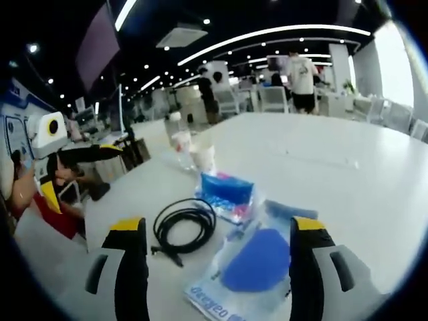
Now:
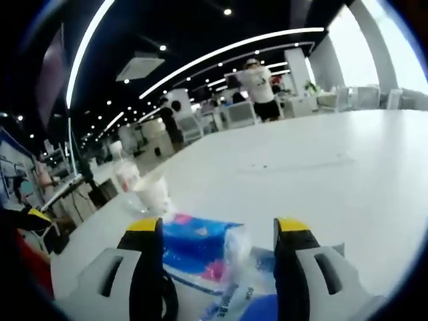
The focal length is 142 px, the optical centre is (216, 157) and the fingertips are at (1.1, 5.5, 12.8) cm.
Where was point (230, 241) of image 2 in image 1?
[253, 193]
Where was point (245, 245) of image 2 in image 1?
[262, 197]
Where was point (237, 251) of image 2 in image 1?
[256, 199]
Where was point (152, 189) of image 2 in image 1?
[203, 153]
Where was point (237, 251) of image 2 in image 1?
[256, 200]
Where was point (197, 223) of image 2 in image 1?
[233, 179]
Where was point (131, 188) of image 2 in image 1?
[185, 150]
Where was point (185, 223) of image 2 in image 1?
[225, 177]
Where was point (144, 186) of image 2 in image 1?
[197, 150]
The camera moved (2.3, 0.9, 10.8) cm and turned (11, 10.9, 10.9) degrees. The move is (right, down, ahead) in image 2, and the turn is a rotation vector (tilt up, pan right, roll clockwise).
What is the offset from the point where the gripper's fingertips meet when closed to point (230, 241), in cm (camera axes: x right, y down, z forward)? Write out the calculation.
Same point in image 1: (253, 193)
Lens distortion: too large to triangulate
Estimated depth ≈ 14.6 cm
Right of the camera ≈ 1.6 cm
Down from the camera ≈ 9.9 cm
Offset = (right, down, depth) − fingertips = (1.6, 9.9, 14.6) − (1.1, 5.5, 12.8) = (0.5, 4.4, 1.8) cm
Would closing now pinch that exact spot? no
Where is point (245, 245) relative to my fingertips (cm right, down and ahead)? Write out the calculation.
Same point in image 1: (262, 197)
Lens distortion: too large to triangulate
Estimated depth ≈ 14.4 cm
Right of the camera ≈ 3.4 cm
Down from the camera ≈ 10.5 cm
Offset = (right, down, depth) − fingertips = (3.4, 10.5, 14.4) − (1.1, 5.5, 12.8) = (2.3, 5.0, 1.6) cm
Would closing now pinch that exact spot? no
